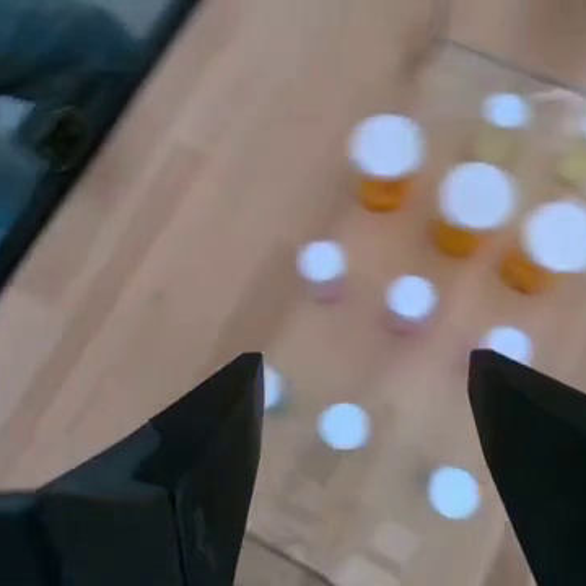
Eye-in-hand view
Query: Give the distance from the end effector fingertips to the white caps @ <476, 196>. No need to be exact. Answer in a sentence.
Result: The fingertips are 25 centimetres from the white caps @ <476, 196>.
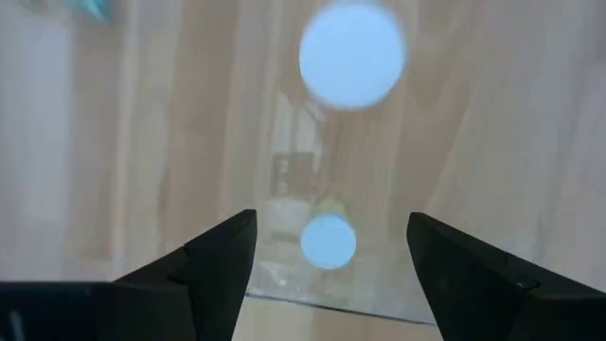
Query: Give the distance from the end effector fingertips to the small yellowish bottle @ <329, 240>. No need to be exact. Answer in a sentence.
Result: The fingertips are 4 centimetres from the small yellowish bottle @ <329, 240>.
